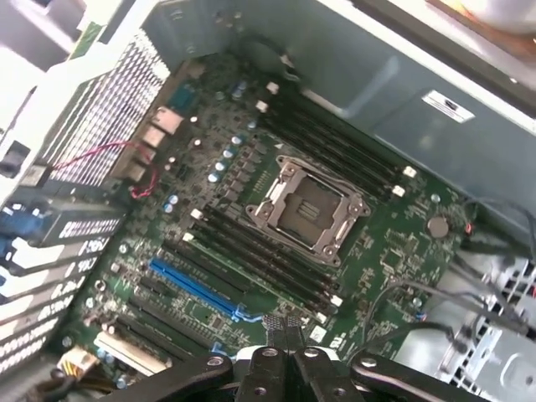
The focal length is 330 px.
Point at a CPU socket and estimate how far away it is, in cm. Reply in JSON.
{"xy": [310, 209], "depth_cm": 31.1}
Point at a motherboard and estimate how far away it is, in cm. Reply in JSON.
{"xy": [280, 213], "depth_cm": 30.3}
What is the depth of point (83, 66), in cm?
16.8
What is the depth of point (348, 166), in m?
0.312
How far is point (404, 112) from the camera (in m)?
0.243
